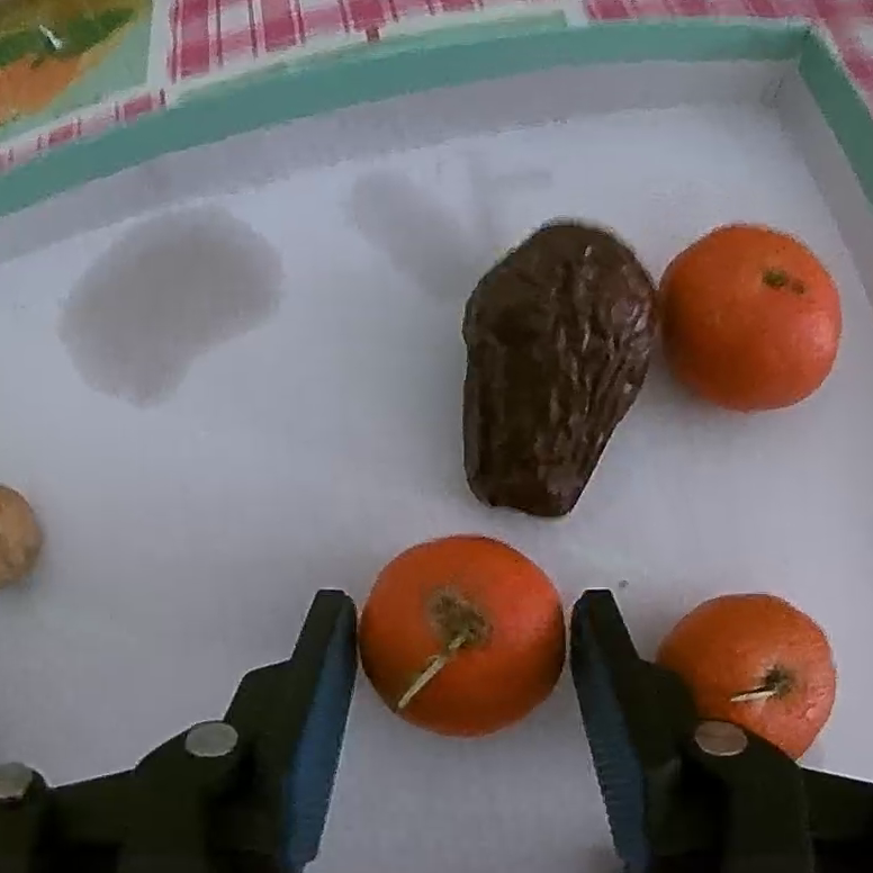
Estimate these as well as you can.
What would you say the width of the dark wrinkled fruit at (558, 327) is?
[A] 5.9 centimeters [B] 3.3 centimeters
[B]
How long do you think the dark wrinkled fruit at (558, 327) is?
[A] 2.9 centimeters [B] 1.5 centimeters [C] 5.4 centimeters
[C]
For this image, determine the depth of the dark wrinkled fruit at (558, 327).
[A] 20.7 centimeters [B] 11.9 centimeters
[B]
